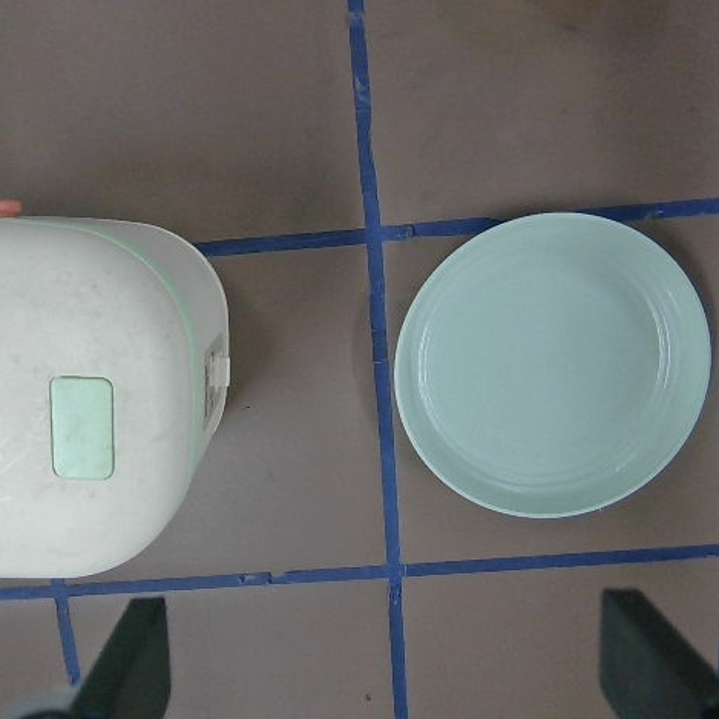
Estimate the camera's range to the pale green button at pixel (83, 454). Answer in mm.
Close to 303 mm.

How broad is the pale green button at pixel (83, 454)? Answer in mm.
Maybe 25 mm.

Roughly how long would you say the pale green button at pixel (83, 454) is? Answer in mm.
Estimated 44 mm.

